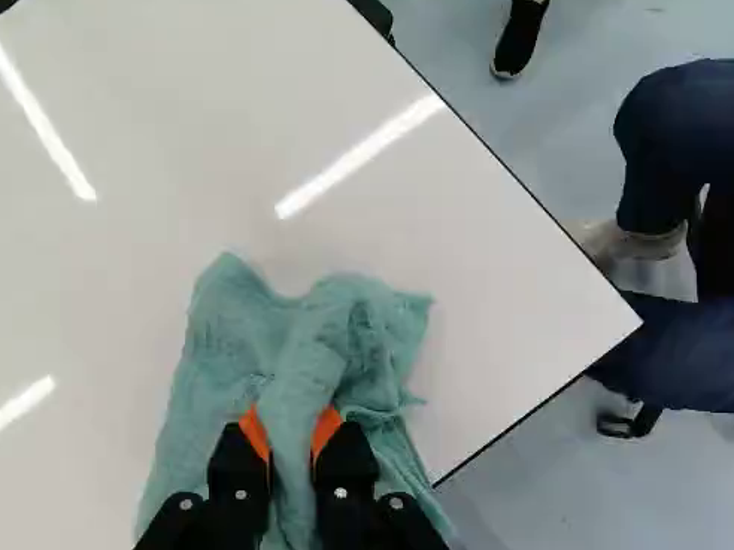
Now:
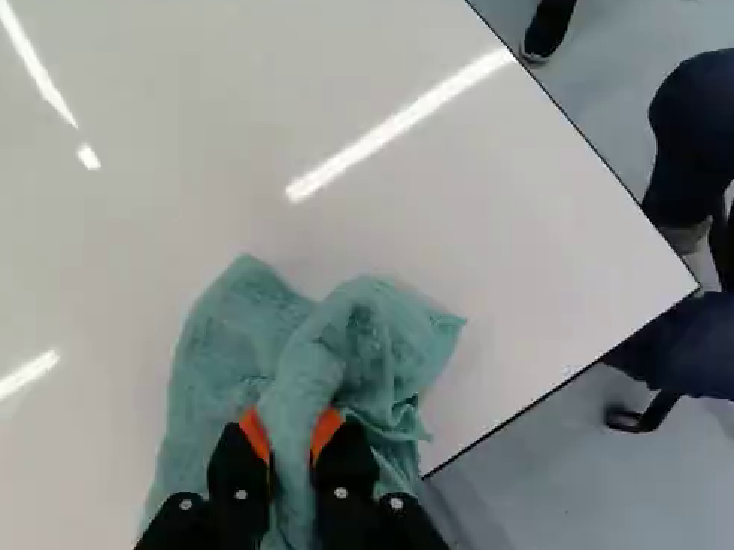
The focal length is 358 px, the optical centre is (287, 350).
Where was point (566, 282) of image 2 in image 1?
[513, 323]
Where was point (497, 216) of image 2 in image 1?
[444, 262]
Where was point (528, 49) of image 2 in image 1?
[499, 67]
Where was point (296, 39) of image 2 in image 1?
[246, 99]
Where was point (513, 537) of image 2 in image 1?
[513, 549]
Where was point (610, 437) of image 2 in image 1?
[603, 444]
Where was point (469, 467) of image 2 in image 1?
[464, 479]
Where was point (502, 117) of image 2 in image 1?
[444, 165]
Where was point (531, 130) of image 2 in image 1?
[474, 177]
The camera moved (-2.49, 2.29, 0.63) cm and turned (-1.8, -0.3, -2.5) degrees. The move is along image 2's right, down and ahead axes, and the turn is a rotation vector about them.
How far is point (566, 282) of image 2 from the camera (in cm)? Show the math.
Match in image 1: (513, 323)
Lens distortion: small
Corrected for the turn = (513, 323) rotated by (1.8, 0.3, 2.5) degrees = (517, 322)
Parallax in x = 517 − 566 = -49 px
Pixels from centre = 517 − 287 = 230 px
Depth = (focal length × move right − pixels from centre × move ahead) ÷ parallax = (358 × (-2.49) − 230 × 0.63) ÷ (-49) = (-891.42 − 144.9) ÷ (-49) = -1036.32 ÷ (-49) = 21.1 cm
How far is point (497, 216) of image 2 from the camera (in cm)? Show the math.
Match in image 1: (444, 262)
Lens distortion: small
Corrected for the turn = (444, 262) rotated by (1.8, 0.3, 2.5) degrees = (451, 257)
Parallax in x = 451 − 497 = -46 px
Pixels from centre = 451 − 287 = 164 px
Depth = (focal length × move right − pixels from centre × move ahead) ÷ parallax = (358 × (-2.49) − 164 × 0.63) ÷ (-46) = (-891.42 − 103.32) ÷ (-46) = -994.74 ÷ (-46) = 21.6 cm
